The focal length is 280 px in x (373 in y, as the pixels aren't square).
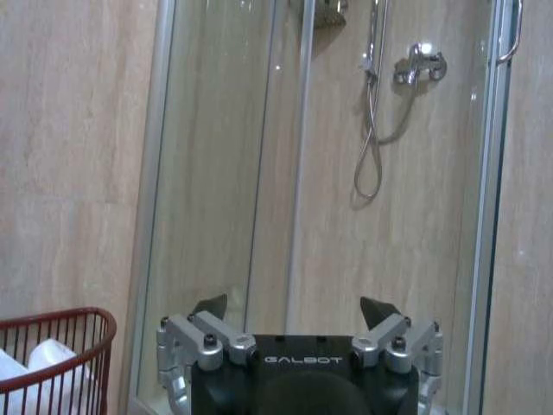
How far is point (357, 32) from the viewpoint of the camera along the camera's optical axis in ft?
4.668

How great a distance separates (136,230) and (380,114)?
1.098 meters

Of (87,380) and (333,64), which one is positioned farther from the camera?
(333,64)

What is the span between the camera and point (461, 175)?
1.124 metres

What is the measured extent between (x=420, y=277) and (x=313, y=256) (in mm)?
488

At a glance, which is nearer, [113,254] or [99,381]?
[99,381]

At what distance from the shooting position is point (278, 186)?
140.4cm

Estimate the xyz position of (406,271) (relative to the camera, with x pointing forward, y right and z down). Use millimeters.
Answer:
(1213, 541, 202)

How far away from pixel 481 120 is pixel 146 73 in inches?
37.44

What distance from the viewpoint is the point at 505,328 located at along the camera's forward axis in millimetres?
1036

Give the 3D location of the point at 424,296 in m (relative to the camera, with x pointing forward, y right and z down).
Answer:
(1.171, 0.599, 0.273)

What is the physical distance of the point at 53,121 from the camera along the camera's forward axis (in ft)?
2.058

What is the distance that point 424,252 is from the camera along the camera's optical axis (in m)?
1.187

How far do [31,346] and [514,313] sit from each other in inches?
57.59

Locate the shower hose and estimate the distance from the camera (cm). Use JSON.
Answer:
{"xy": [371, 147], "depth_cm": 133.4}

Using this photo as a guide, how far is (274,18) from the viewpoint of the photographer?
1.248m

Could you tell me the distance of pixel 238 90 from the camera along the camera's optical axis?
929 millimetres

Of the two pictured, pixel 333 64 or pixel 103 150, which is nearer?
pixel 103 150
